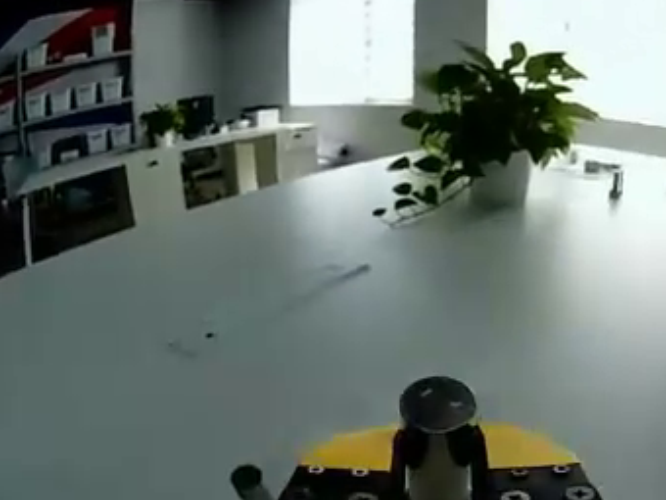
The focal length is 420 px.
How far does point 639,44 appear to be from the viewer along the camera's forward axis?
1.598 meters

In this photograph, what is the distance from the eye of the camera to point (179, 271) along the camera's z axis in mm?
664

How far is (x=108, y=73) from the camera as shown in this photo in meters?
4.424

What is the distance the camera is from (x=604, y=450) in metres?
0.240

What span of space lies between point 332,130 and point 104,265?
3463mm

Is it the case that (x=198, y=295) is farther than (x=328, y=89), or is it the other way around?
(x=328, y=89)

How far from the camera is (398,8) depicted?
9.672 ft

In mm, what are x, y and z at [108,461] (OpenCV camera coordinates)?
(-210, 180, 290)

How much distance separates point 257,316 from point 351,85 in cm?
349.9

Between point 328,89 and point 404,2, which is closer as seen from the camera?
point 404,2

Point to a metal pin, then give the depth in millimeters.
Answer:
[439, 434], 95 millimeters

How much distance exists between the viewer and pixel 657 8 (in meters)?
1.433

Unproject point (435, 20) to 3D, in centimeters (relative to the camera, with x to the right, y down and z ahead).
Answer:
(66.8, -167.1, 259.3)

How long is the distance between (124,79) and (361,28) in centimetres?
327.2

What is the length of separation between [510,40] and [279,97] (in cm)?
292.4

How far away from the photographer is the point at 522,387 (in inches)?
12.96

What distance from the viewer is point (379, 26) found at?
316.2cm
